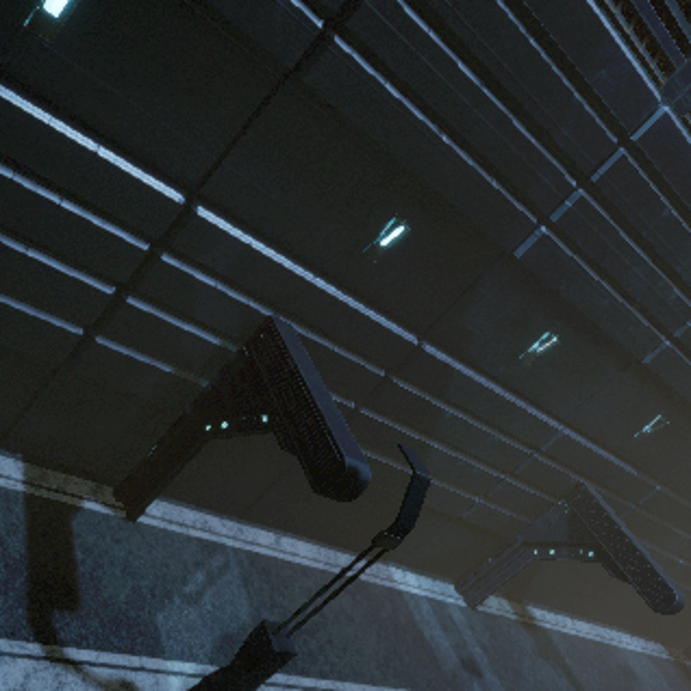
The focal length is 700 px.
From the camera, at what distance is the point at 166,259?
10.7 metres

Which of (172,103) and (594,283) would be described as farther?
(594,283)

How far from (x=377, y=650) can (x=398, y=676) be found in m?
0.68

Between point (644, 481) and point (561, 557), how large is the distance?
368cm

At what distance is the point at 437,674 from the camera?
1758cm

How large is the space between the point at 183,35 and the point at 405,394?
882cm

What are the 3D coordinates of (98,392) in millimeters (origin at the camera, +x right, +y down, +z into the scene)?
(-4496, 822, 12115)

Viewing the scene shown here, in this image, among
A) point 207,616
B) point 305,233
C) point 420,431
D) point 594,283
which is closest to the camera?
point 305,233

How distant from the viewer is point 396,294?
1350 cm

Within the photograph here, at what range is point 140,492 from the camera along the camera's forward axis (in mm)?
13284

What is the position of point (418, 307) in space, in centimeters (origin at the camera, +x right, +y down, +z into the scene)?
(133, -80, 1396)

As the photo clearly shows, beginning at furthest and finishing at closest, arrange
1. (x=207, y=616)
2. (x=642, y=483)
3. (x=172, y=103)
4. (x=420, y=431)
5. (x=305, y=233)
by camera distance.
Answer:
(x=642, y=483) > (x=420, y=431) > (x=207, y=616) > (x=305, y=233) > (x=172, y=103)

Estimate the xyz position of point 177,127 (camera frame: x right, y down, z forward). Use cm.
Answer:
(-245, -317, 960)

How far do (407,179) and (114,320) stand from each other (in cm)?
546

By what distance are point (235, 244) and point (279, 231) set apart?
2.76ft

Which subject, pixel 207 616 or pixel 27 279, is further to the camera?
pixel 207 616

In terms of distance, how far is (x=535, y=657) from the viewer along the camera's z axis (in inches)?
882

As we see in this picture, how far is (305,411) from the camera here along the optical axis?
10.8 metres

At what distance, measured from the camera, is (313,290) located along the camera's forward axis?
485 inches

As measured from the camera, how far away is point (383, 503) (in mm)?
17980

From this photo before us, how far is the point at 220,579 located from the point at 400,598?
6519 mm

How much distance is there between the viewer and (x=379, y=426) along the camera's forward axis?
15566mm

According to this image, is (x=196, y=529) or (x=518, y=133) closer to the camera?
(x=518, y=133)
